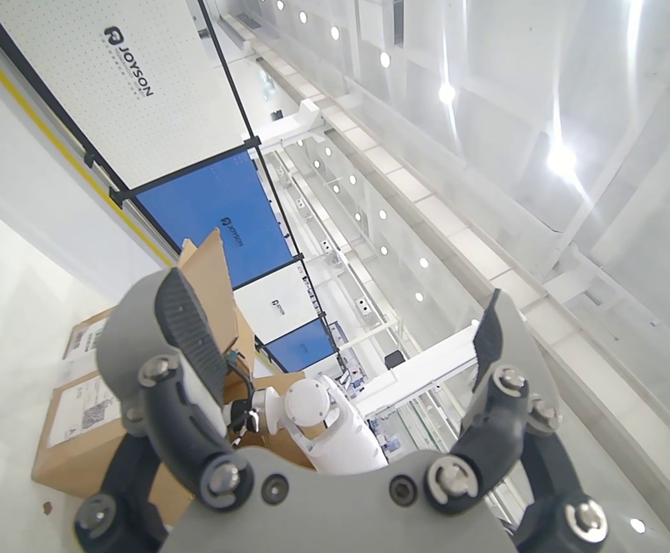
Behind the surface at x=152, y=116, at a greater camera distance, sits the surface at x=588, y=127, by 136 centimetres.
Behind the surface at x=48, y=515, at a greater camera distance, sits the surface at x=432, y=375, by 526 centimetres.
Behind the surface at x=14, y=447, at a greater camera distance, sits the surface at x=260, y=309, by 379 centimetres.
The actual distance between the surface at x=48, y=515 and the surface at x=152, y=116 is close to 239 centimetres.
